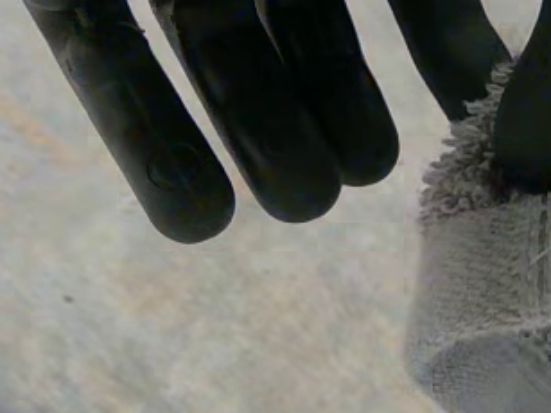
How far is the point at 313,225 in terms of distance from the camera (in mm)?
695

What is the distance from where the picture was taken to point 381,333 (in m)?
0.69

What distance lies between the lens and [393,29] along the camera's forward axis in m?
0.70

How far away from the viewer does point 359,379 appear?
691mm

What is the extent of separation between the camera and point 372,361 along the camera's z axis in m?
0.69

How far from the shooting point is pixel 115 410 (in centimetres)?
68.8

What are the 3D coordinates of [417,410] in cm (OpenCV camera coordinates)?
(14.3, 20.5, 69.0)

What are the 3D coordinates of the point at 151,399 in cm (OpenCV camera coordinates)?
(-11.6, 18.4, 68.9)

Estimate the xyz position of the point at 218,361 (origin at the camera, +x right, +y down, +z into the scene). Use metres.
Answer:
(-0.053, 0.150, 0.691)

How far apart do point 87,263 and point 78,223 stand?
1.50 inches

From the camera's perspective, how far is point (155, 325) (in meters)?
0.69

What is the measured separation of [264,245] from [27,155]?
0.23 m

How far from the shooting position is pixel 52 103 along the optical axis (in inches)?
27.45

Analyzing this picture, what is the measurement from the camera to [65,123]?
2.286 ft
